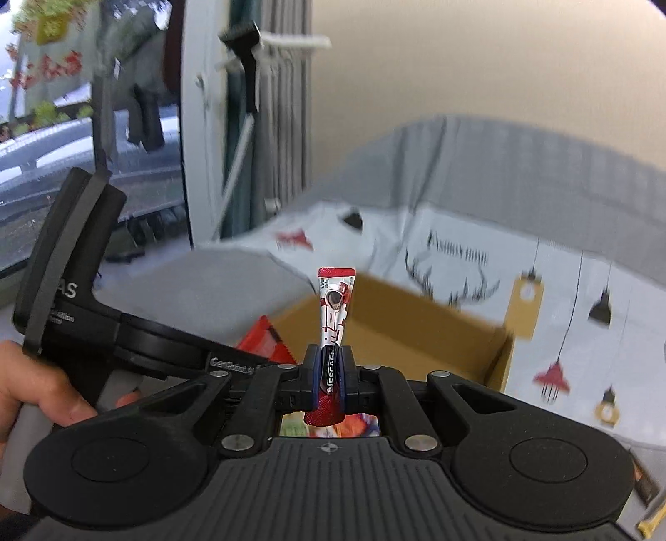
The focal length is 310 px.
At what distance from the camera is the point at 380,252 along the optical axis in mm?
602

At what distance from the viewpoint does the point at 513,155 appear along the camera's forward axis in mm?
542

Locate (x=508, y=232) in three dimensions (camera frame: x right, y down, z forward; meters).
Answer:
(0.334, -0.093, 0.524)

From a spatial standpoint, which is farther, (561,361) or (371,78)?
(371,78)

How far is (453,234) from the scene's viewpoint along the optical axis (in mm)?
568

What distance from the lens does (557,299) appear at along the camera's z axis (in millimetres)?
455

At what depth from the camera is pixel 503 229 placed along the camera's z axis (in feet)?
1.739

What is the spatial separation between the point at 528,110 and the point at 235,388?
854 mm

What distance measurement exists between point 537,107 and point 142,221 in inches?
99.28

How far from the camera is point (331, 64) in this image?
0.868m

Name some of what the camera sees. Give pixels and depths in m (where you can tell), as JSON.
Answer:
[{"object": "box", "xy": [416, 328], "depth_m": 0.472}, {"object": "red-and-white Nescafe stick", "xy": [334, 305]}]

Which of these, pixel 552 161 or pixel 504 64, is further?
pixel 504 64

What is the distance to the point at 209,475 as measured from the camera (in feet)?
0.151

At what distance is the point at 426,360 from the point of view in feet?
1.534

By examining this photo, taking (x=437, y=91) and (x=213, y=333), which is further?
(x=437, y=91)

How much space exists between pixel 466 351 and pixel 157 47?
1.593 metres

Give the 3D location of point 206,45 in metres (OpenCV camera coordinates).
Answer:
(-0.437, -0.813, 0.778)

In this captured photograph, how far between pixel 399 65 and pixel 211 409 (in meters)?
0.977
